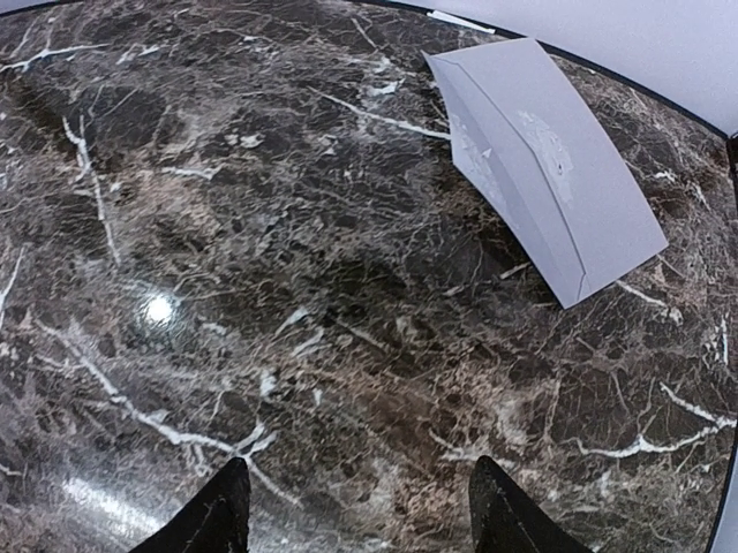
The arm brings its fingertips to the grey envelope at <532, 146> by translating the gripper 12.8 centimetres right, 6.1 centimetres up and 21.8 centimetres forward.
